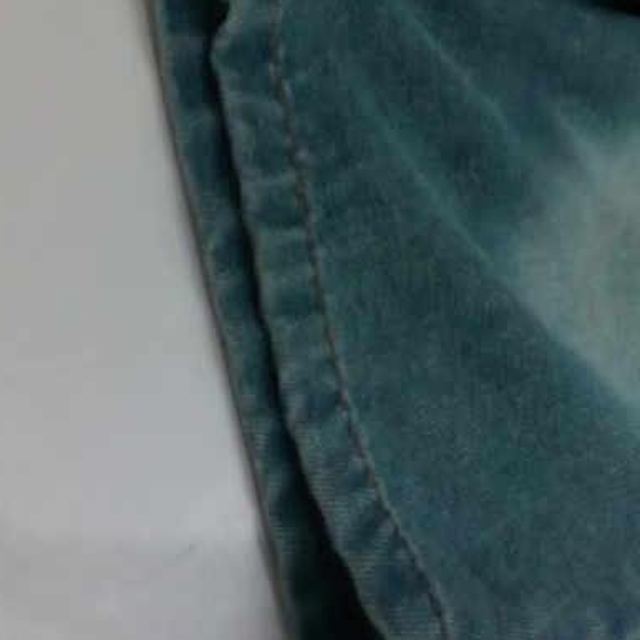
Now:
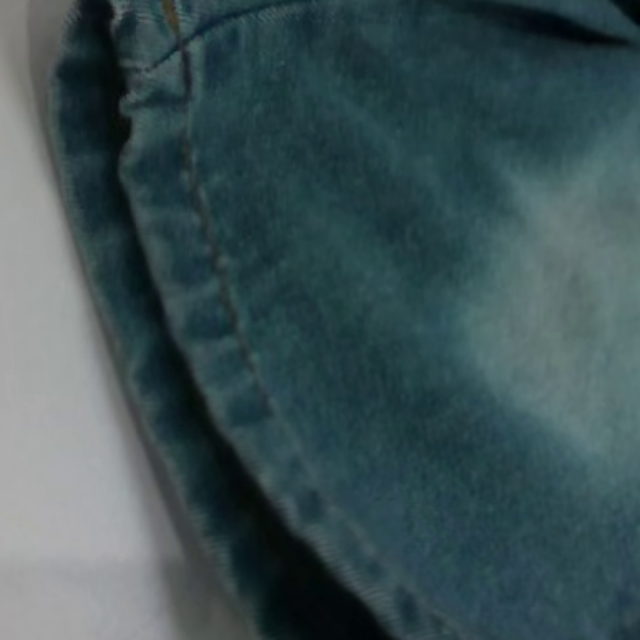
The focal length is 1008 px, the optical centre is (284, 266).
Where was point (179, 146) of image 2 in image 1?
[268, 39]
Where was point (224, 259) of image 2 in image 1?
[303, 153]
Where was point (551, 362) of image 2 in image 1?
[595, 310]
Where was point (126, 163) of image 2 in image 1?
[219, 46]
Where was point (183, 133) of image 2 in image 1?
[272, 27]
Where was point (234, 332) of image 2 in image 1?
[304, 224]
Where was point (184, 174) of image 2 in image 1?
[270, 67]
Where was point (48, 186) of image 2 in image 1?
[148, 60]
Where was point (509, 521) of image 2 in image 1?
[548, 451]
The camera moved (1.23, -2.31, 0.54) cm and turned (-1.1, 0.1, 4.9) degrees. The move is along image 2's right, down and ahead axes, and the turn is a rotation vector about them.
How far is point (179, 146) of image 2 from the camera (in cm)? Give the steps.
In image 1: (268, 39)
Lens distortion: small
With the camera's turn undone = (268, 39) rotated by (1.1, -0.1, -4.9) degrees = (246, 21)
Shift in y = 21 − 146 = -125 px
Pixels from centre = 21 − 266 = -245 px
Depth = (focal length × move down − pixels from centre × move ahead) / shift = (1008 × (-2.31) − (-245) × 0.54) / (-125) = (-2328.48 − (-132.3)) / (-125) = -2196.18 / (-125) = 17.6 cm
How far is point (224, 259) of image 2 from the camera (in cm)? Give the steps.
In image 1: (303, 153)
Lens distortion: small
With the camera's turn undone = (303, 153) rotated by (1.1, -0.1, -4.9) degrees = (291, 132)
Shift in y = 132 − 259 = -127 px
Pixels from centre = 132 − 266 = -134 px
Depth = (focal length × move down − pixels from centre × move ahead) / shift = (1008 × (-2.31) − (-134) × 0.54) / (-127) = (-2328.48 − (-72.36)) / (-127) = -2256.12 / (-127) = 17.8 cm
